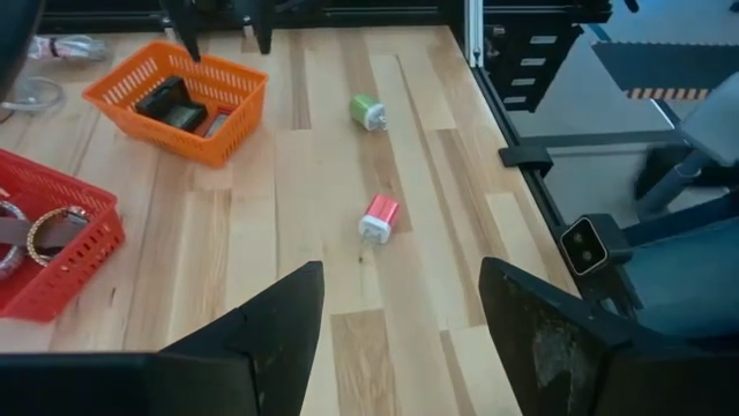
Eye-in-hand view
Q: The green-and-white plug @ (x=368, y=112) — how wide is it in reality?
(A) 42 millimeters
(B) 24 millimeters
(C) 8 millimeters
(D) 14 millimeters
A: A
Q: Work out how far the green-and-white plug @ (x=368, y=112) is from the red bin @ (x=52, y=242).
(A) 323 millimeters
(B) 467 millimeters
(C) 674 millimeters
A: A
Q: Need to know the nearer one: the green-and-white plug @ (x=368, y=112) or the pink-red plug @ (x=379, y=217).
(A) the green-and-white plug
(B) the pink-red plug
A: B
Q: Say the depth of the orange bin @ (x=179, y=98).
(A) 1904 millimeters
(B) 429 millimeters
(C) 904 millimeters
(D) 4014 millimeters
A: B
